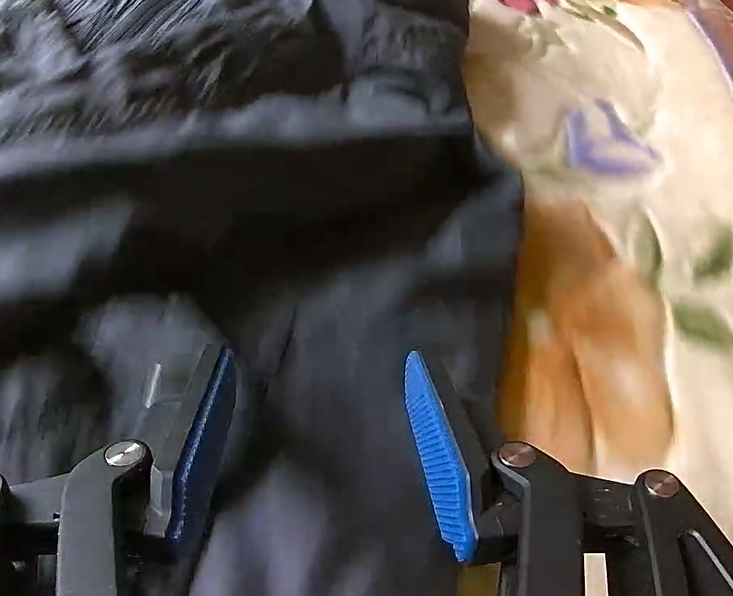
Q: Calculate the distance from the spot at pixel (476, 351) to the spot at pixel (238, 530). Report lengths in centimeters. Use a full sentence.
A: The straight-line distance between the spot at pixel (476, 351) and the spot at pixel (238, 530) is 9.9 cm.
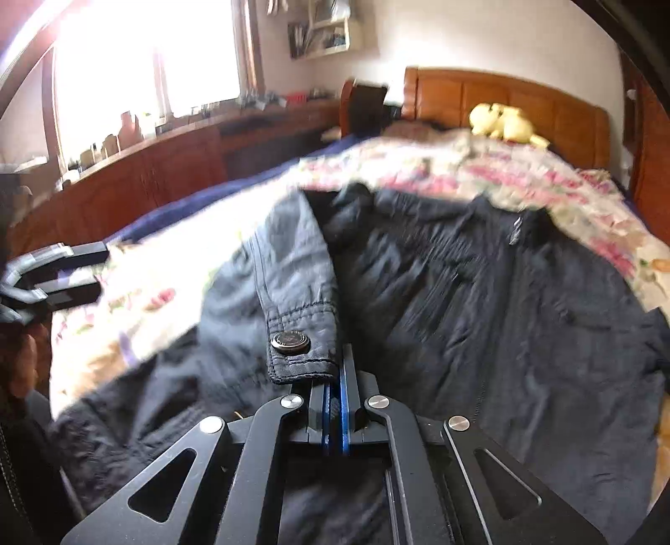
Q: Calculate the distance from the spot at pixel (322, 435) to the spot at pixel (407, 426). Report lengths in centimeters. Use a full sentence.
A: The straight-line distance between the spot at pixel (322, 435) and the spot at pixel (407, 426) is 2.5 cm.
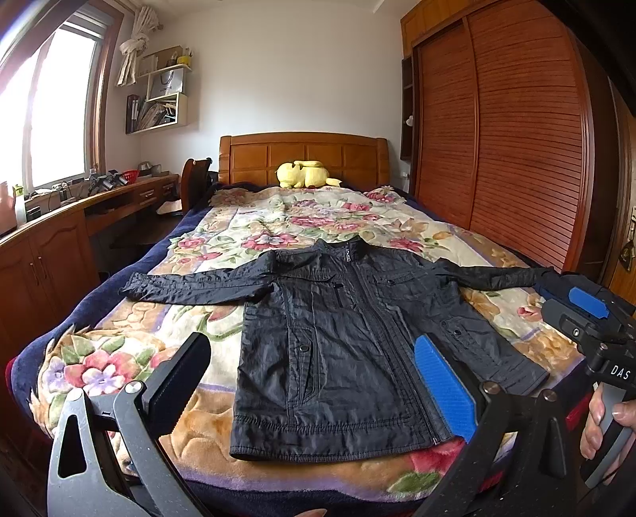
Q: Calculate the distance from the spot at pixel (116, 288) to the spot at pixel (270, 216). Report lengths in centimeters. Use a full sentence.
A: The straight-line distance between the spot at pixel (116, 288) and the spot at pixel (270, 216) is 83.4 cm.
